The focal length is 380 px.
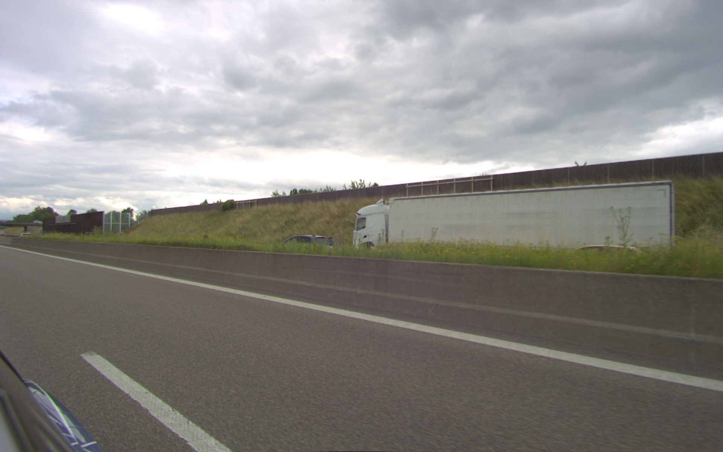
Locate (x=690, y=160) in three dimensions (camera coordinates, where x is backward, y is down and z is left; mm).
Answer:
(-28283, -4729, -25193)

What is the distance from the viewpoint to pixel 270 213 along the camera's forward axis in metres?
59.6

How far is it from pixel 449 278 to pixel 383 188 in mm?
41861

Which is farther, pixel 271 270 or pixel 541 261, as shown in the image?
pixel 271 270

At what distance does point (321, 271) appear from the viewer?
26.9ft

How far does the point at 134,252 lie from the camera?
15827 mm

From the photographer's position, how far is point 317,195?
55777 millimetres

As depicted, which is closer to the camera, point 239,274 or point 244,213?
point 239,274

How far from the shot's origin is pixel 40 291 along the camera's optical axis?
9475 millimetres

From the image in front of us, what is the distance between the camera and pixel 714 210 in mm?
13661

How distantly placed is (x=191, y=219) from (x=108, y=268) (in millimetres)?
68494

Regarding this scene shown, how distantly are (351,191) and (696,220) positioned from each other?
39754mm

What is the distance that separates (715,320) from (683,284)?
0.44 metres

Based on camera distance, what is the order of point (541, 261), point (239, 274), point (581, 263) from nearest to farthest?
point (581, 263)
point (541, 261)
point (239, 274)

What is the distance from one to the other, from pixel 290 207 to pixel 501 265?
175ft

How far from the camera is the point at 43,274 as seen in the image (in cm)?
1365

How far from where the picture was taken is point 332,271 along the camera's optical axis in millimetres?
7958

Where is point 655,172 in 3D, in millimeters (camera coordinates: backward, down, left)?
(-29682, -4011, -23634)

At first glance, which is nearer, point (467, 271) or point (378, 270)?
point (467, 271)

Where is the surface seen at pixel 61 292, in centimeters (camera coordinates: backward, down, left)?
(-934, 162, 733)

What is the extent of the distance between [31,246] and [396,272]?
3839cm

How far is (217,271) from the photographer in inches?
434

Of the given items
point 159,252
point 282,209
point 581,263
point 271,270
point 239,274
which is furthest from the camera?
point 282,209
